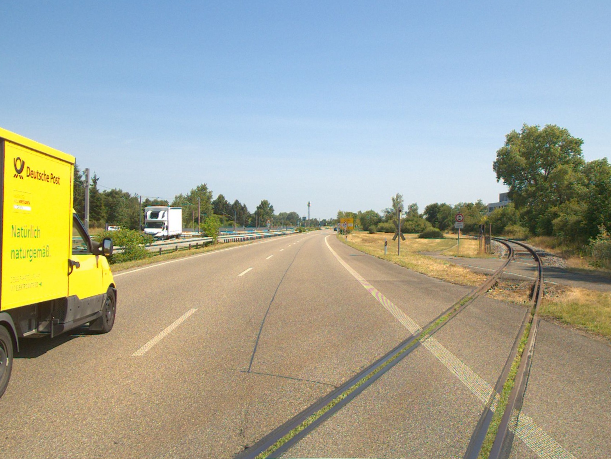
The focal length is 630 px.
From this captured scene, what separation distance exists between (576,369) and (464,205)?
3942 cm

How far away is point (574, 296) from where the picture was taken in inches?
516

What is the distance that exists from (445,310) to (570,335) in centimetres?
267

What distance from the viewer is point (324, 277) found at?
17713 millimetres

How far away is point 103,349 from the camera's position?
24.2 ft

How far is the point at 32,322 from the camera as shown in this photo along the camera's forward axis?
6.10 metres

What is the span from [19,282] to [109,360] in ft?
5.16

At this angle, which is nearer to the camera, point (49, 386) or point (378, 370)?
point (49, 386)

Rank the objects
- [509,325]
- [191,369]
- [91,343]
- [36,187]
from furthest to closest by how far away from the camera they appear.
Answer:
[509,325] > [91,343] > [191,369] > [36,187]

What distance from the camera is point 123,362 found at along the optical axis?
6.73 meters

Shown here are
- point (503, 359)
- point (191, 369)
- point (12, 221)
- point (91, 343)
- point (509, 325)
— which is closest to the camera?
point (12, 221)

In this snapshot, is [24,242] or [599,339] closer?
[24,242]

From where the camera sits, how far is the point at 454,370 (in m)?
6.49

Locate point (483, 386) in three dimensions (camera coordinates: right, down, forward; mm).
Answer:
(1654, 1388, 5858)

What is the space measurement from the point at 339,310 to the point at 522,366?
4.45 metres

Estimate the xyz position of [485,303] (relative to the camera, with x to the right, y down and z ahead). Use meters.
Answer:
(3.43, 1.34, 12.07)

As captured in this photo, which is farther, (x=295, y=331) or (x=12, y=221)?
(x=295, y=331)

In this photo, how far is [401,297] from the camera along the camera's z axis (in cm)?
1286

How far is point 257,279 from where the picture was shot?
1645cm

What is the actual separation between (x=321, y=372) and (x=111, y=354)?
7.98ft

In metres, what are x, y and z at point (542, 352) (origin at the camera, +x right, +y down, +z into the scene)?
(2.82, 1.38, 7.50)

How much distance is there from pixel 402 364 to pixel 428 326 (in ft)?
8.21

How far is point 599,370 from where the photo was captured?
6.55 metres
